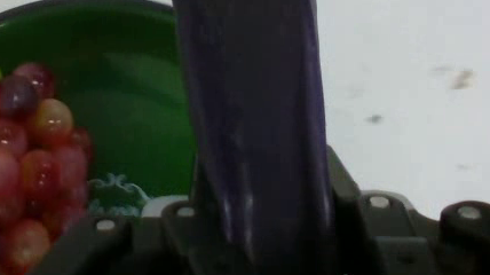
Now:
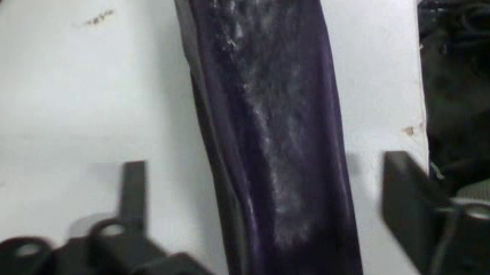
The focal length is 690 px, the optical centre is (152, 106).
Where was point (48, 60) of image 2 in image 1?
out of view
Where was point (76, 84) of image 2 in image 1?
out of view
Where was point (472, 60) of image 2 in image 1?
out of view
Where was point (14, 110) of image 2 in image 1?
out of view
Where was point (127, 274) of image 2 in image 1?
on the gripper
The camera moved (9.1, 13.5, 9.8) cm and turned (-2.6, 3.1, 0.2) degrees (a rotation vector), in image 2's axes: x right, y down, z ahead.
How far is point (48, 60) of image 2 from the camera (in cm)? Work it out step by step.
In image 1: out of view, so can't triangulate
Estimated depth ≈ 22.1 cm
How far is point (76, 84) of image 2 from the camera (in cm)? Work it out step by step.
In image 1: out of view, so can't triangulate
Estimated depth ≈ 22.0 cm
